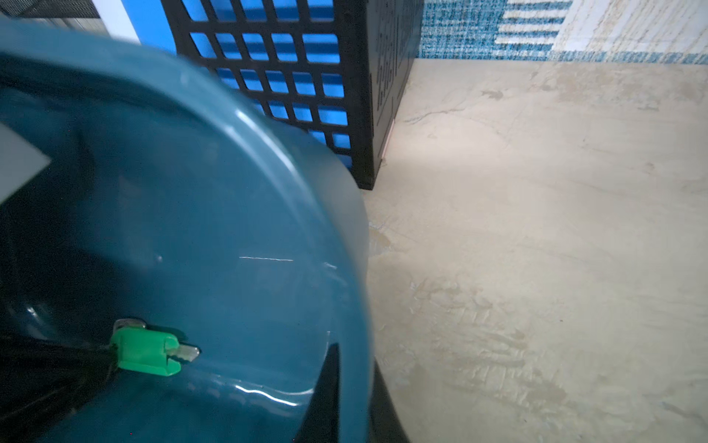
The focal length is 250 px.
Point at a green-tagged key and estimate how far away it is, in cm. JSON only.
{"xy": [146, 348], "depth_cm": 13.5}
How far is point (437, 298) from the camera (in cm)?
17.4
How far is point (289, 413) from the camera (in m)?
0.134
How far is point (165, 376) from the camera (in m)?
0.140
